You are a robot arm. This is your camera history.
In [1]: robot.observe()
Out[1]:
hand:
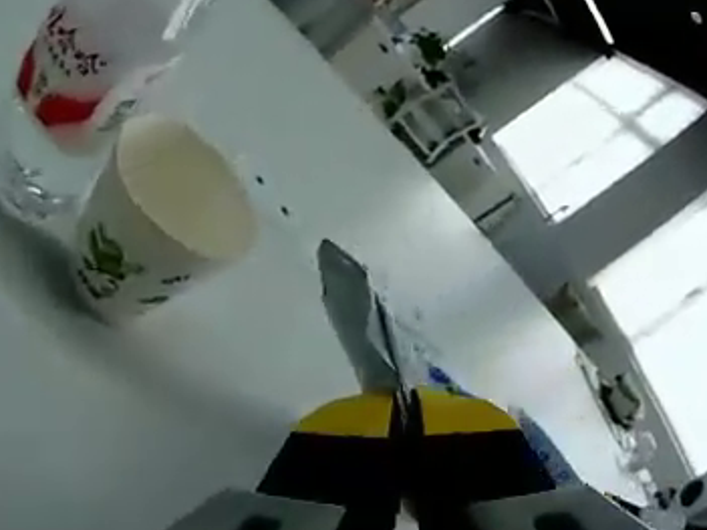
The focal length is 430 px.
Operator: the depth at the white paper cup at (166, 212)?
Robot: 0.14 metres.
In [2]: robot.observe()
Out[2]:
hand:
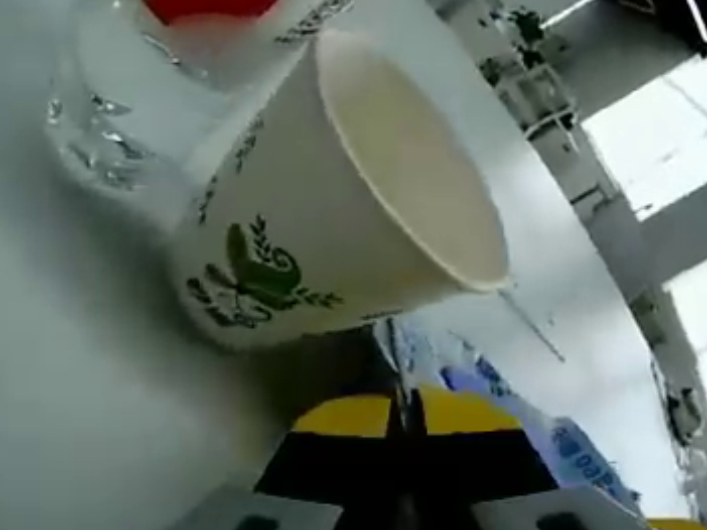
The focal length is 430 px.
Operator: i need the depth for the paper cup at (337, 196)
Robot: 0.07 metres.
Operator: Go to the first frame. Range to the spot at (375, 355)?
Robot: 0.12 metres.
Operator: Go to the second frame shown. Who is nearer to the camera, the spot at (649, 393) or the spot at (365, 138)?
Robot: The spot at (365, 138).
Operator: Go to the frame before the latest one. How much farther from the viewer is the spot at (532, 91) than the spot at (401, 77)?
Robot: 1.32 metres.
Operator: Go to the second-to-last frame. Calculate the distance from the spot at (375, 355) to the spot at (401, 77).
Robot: 3.17 metres.
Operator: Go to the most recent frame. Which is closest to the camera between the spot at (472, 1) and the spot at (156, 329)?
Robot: The spot at (156, 329).
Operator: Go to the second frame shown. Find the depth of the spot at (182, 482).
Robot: 0.10 metres.
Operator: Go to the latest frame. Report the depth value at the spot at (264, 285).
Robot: 0.09 metres.
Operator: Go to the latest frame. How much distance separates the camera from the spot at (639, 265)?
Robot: 1.32 metres.
